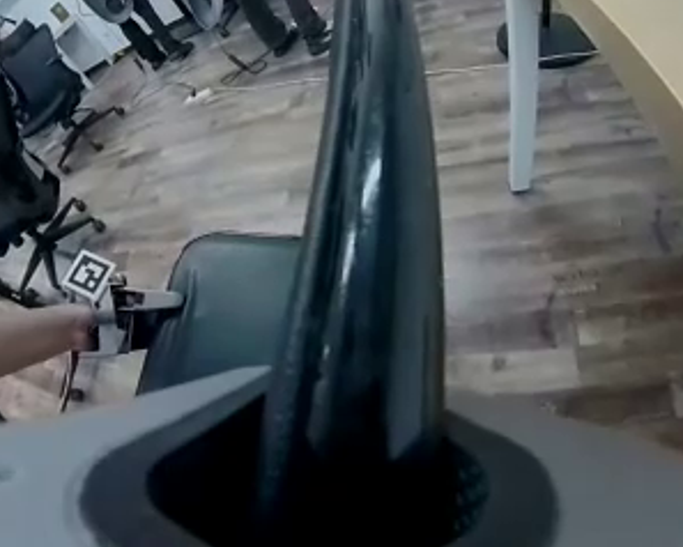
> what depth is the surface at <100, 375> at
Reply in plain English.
The surface at <100, 375> sits about 1.22 m away.
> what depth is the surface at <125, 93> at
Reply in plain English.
The surface at <125, 93> sits about 2.47 m away.
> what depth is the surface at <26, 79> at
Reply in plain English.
The surface at <26, 79> sits about 1.73 m away.
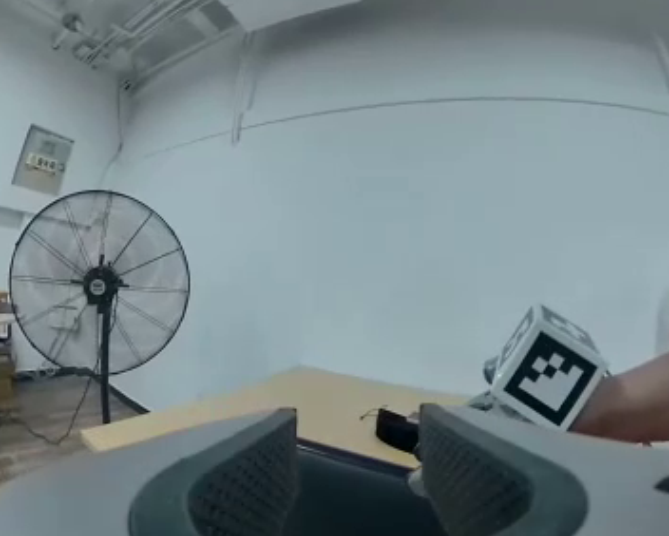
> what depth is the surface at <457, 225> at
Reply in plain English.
The surface at <457, 225> sits about 1.25 m away.
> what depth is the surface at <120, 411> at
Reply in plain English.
The surface at <120, 411> sits about 1.89 m away.
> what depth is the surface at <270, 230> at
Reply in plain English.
The surface at <270, 230> sits about 1.65 m away.
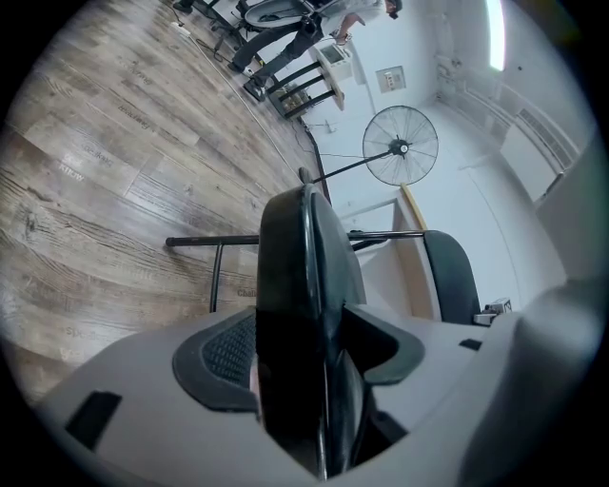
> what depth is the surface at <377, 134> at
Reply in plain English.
The surface at <377, 134> sits about 1.08 m away.
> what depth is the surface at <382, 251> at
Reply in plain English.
The surface at <382, 251> sits about 1.53 m away.
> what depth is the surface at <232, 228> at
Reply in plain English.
The surface at <232, 228> sits about 0.54 m away.
